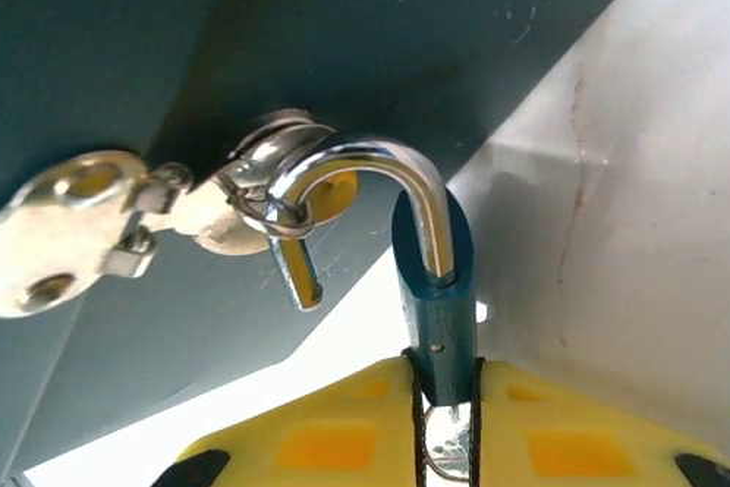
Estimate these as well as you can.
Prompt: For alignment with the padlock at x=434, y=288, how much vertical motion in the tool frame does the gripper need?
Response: Moving 1.1 inches up aligns it.

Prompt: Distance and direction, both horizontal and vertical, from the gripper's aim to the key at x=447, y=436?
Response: Adjust 0.0 inches to the left and 0.2 inches down.

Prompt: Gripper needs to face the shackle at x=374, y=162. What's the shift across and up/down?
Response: 0.3 inches to the left and 1.8 inches up, roughly.

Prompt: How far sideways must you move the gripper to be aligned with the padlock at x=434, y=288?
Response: Best guess: 0.1 inches to the left.

